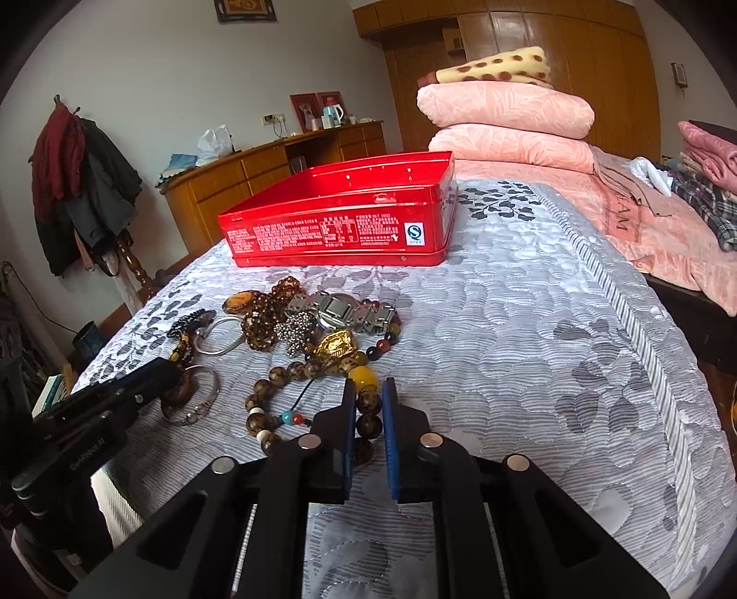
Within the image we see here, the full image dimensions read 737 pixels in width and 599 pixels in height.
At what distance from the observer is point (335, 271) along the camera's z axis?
0.834 feet

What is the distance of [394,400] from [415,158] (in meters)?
0.383

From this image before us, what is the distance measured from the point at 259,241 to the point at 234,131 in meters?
2.198

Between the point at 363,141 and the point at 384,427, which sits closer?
the point at 384,427

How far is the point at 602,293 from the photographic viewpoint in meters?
0.161

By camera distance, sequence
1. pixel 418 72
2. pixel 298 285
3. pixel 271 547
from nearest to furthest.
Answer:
1. pixel 271 547
2. pixel 298 285
3. pixel 418 72

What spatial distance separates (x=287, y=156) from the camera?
1.787 m

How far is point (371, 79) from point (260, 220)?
157.19 inches

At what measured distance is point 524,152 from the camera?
2.420 feet

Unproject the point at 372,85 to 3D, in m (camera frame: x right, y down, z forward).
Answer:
(0.049, -3.058, 2.887)

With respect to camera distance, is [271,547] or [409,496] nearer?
[271,547]

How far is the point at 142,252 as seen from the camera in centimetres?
139.8

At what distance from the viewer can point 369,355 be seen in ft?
0.520

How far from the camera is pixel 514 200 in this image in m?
0.338

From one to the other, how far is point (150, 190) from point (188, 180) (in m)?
0.453

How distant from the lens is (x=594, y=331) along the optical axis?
135 millimetres

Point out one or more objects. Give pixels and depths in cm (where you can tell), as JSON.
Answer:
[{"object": "yellow bead", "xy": [364, 376], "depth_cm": 13.1}, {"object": "wooden bead bracelet", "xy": [272, 387]}]

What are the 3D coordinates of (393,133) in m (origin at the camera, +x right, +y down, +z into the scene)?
(0.351, -2.592, 3.482)
